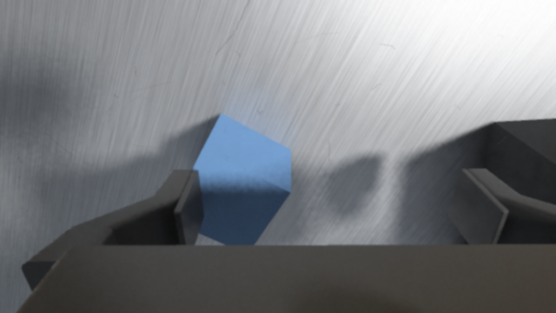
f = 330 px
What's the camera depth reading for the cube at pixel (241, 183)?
approx. 14.3 cm
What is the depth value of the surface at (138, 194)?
approx. 19.8 cm
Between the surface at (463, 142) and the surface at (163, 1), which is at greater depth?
the surface at (463, 142)
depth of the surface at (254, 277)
approx. 6.7 cm
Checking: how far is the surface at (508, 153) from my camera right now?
approx. 15.8 cm
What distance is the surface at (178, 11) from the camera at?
approx. 15.1 cm
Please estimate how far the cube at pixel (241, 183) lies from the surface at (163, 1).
approx. 8.8 cm
